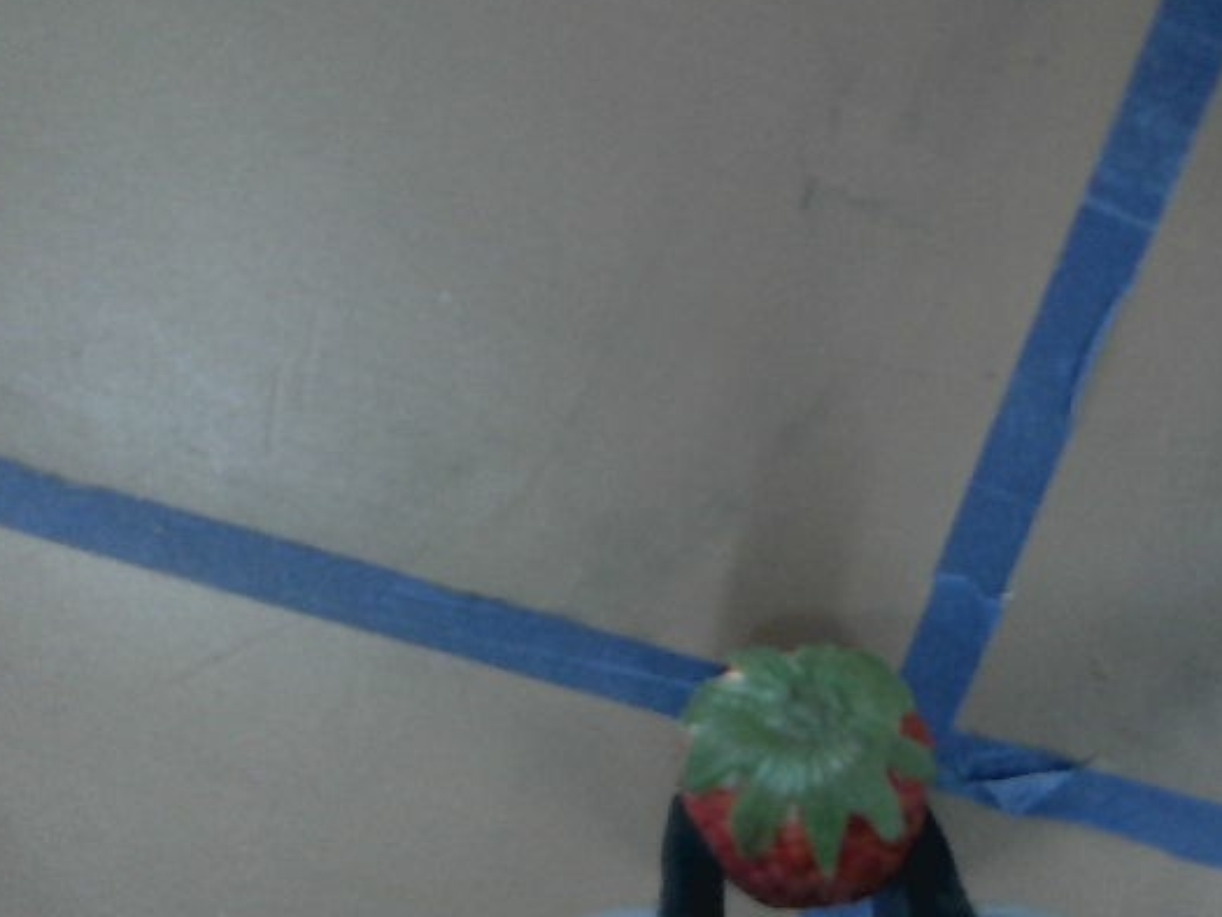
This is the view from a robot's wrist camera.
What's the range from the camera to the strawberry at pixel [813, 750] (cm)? Approx. 13.0 centimeters.
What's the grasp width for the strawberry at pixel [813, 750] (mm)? Approx. 30 millimeters.
